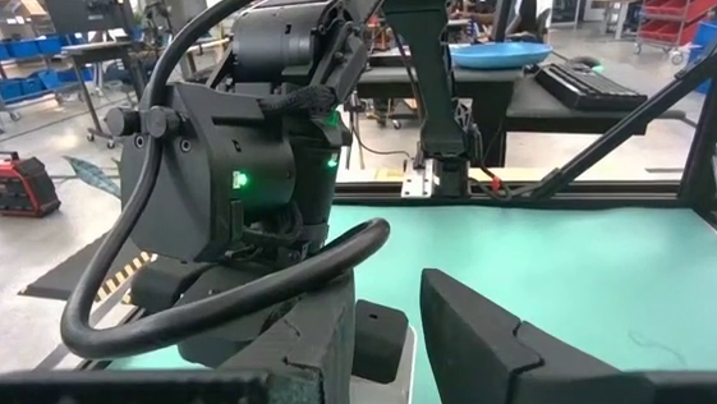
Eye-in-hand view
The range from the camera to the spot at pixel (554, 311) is 49 cm.
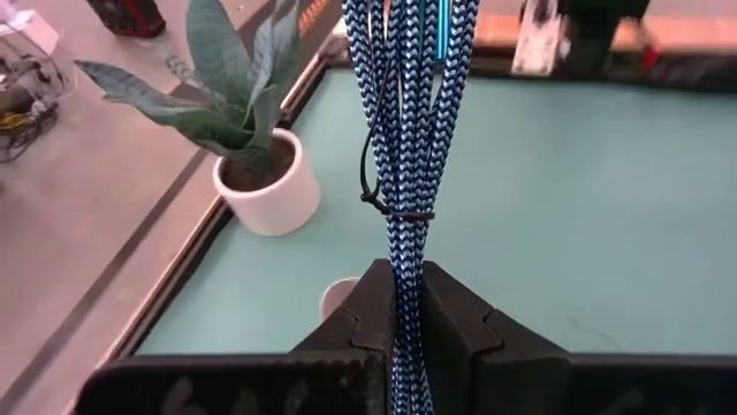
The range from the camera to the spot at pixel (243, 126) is 35 cm.
